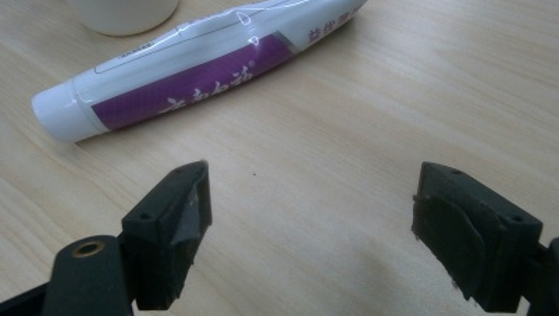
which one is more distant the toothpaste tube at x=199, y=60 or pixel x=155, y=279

toothpaste tube at x=199, y=60

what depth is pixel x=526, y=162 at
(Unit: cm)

15.1

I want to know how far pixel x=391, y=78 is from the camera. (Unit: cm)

18.1

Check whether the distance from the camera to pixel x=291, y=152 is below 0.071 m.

no

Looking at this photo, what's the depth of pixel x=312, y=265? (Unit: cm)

13.1

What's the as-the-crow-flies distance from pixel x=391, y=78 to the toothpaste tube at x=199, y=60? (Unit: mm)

112

